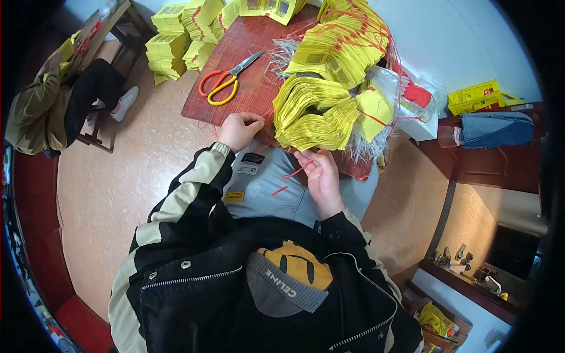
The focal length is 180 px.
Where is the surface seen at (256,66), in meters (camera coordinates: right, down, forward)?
(-0.062, -0.330, 0.457)

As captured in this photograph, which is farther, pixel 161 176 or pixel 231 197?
pixel 161 176

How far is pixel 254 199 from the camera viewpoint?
17.80 inches

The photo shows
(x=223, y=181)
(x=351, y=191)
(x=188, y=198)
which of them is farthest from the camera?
(x=351, y=191)

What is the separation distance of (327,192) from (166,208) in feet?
1.14

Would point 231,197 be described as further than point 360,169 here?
No

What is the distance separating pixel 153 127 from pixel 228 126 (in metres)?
0.78

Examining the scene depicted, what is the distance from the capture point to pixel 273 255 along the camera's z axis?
0.887ft

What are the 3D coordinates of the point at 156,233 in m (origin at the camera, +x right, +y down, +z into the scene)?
(-0.215, 0.099, 0.259)

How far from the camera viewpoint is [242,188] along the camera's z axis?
0.46 metres

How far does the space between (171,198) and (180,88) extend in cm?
85.1

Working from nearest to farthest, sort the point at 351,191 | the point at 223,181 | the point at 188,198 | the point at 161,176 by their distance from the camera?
the point at 188,198 < the point at 223,181 < the point at 351,191 < the point at 161,176

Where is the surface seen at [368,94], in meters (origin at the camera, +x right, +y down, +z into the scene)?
(0.267, -0.247, 0.440)

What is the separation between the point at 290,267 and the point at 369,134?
45.5cm

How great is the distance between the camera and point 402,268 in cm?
102.4

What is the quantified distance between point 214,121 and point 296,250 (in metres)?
0.39

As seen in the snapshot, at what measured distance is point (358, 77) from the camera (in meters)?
0.38

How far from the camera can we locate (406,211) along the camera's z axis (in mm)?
1024

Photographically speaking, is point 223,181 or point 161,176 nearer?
point 223,181

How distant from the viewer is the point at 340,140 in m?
0.38

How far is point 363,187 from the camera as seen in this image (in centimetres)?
51.9

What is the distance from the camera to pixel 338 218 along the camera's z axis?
0.39 meters

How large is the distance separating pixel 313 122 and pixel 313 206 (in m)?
0.23
